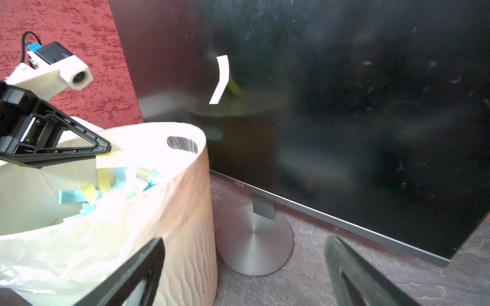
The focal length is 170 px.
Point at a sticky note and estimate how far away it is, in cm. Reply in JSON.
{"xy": [102, 172], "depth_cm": 33.4}
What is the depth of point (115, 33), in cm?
63.8
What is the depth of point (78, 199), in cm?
30.1
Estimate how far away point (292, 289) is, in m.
0.344
